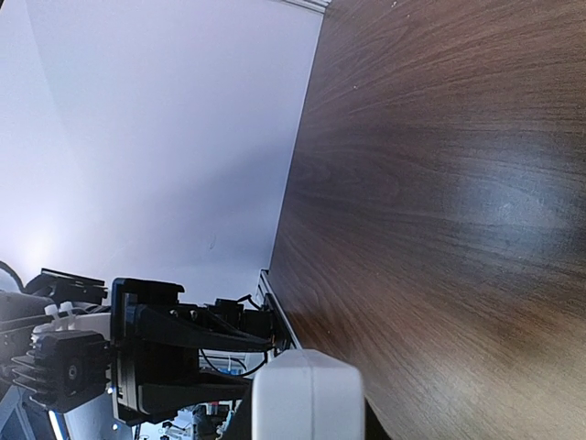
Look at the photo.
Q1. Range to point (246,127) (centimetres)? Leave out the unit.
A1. 72.1

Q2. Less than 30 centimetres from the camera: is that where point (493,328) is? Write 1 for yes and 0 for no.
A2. 1

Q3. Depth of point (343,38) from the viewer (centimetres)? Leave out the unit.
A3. 51.2

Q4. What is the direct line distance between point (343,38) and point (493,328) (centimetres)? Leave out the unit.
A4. 53.8

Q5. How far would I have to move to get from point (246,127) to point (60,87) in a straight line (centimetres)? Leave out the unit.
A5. 50.2

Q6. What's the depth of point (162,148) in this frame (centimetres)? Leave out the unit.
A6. 67.7

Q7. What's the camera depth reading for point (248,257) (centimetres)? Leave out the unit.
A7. 78.3

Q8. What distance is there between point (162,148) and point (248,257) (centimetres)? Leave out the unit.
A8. 34.4

